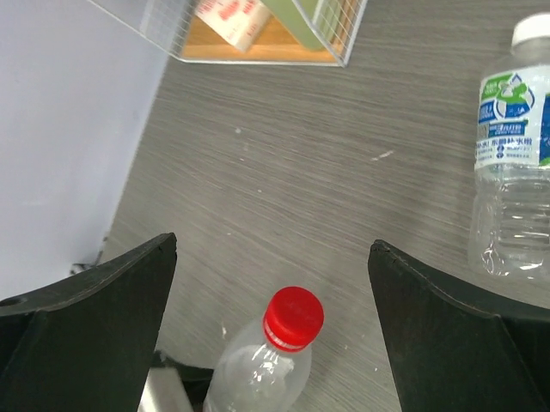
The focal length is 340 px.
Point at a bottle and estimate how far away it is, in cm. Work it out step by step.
Pixel: (264, 365)
Opposite edges: (229, 342), (310, 367)
Size in pixels = √((310 − 229)² + (367 − 342)²) = 85 px
Actual size ≈ 5.4 cm
Distance = focal length × actual size ÷ size in pixels = 340 × 5.4 ÷ 85 = 21.6 cm
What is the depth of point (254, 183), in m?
0.437
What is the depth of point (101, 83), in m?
0.562
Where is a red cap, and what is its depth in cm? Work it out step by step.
Pixel: (295, 317)
Opposite edges: (281, 349), (305, 289)
Size in pixels = √((305 − 281)² + (349 − 289)²) = 65 px
Actual size ≈ 3.5 cm
Distance = focal length × actual size ÷ size in pixels = 340 × 3.5 ÷ 65 = 18.3 cm
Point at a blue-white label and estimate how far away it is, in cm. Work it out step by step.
Pixel: (514, 99)
Opposite edges: (512, 72), (512, 162)
Size in pixels = 162 − 72 = 90 px
Actual size ≈ 6.5 cm
Distance = focal length × actual size ÷ size in pixels = 340 × 6.5 ÷ 90 = 24.6 cm
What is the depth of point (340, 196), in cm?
36.9
